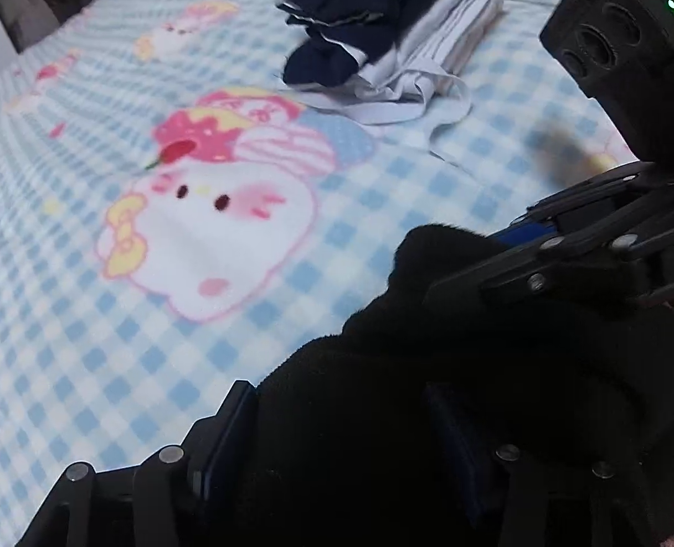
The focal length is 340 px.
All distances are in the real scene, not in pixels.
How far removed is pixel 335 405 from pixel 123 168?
0.262m

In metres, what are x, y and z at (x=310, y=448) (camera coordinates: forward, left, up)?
(0.099, 0.008, -0.056)

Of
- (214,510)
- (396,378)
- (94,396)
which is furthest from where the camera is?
(94,396)

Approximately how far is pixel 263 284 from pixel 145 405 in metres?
0.096

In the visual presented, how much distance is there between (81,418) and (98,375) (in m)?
0.031

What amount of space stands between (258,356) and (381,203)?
0.110 m

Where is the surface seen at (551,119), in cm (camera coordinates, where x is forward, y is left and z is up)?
(19.7, -15.8, 11.8)

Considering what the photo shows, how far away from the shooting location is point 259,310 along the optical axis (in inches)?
6.98

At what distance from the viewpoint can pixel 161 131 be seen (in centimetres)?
25.6

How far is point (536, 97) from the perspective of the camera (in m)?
0.205

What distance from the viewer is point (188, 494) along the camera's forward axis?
2.48 inches

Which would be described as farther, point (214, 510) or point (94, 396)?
point (94, 396)

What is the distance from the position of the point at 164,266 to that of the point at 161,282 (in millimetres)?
11

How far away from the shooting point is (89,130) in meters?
0.278

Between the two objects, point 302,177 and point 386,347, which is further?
point 302,177

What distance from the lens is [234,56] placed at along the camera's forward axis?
296mm

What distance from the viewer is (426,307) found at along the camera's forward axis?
114 millimetres

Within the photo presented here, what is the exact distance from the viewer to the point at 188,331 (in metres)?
0.175

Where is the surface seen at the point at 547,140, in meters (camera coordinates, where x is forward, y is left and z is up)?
(0.196, -0.149, 0.098)

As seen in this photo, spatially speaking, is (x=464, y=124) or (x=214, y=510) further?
(x=464, y=124)

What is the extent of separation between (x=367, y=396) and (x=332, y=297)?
0.075 metres

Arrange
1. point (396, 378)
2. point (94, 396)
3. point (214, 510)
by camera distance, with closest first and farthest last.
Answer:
point (214, 510) < point (396, 378) < point (94, 396)

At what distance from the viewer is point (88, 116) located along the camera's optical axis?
29.2 cm
